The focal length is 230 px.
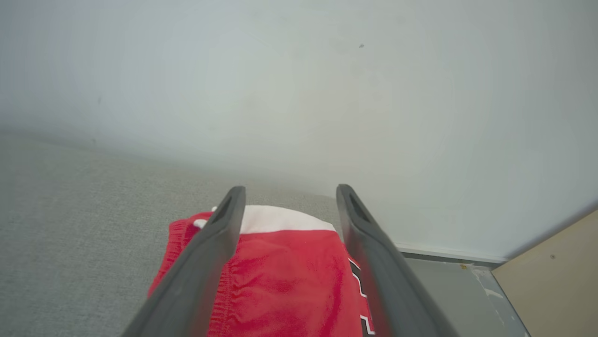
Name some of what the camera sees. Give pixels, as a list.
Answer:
- light wooden board (556, 275)

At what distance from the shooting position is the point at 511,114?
1.373 ft

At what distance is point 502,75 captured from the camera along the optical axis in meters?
0.375

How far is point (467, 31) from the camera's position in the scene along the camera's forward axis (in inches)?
13.12

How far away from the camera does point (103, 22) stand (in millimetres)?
305

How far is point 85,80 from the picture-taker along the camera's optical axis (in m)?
0.350

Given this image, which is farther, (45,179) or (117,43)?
(117,43)

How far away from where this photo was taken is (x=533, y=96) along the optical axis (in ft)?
1.303

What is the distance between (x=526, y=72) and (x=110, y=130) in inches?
28.99

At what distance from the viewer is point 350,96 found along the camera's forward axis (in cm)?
39.2

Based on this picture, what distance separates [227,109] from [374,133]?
0.896 feet

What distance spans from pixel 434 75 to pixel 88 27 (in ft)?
1.729

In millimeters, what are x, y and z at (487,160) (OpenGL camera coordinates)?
(403, 54, -483)

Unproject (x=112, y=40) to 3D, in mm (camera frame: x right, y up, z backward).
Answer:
(-272, 210, -321)

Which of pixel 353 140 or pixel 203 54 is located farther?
pixel 353 140

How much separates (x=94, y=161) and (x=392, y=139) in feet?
1.599

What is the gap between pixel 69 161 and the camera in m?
0.293

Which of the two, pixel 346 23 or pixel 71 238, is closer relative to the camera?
pixel 71 238
